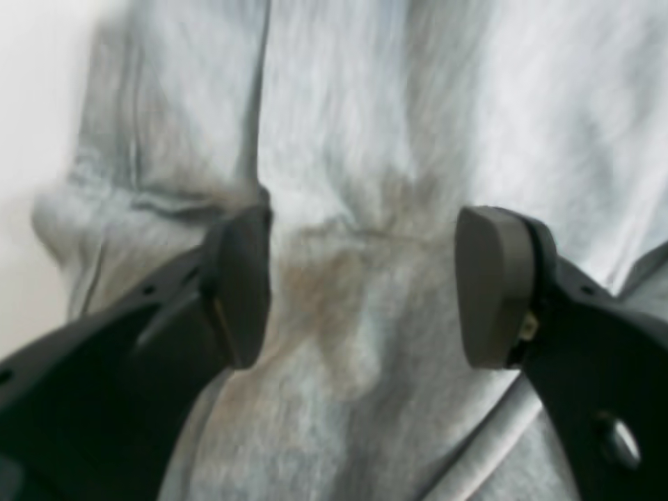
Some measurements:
Depth comparison of the point at (211, 317) and the T-shirt at (410, 140): the farther is the T-shirt at (410, 140).
A string stretched from the T-shirt at (410, 140) to the point at (202, 123) would measure 2.8 inches.
The Euclidean distance from the point at (42, 253) to the point at (364, 241) measures 4.6 inches.
In this image, the depth of the point at (352, 23) is roughly 5.3 inches.
The distance from the camera to the point at (302, 260) comes out to 5.5 inches.
The z-distance from the camera to the point at (58, 56) is 5.6 inches.
The estimated depth of the point at (202, 123) from the camera is 5.4 inches.
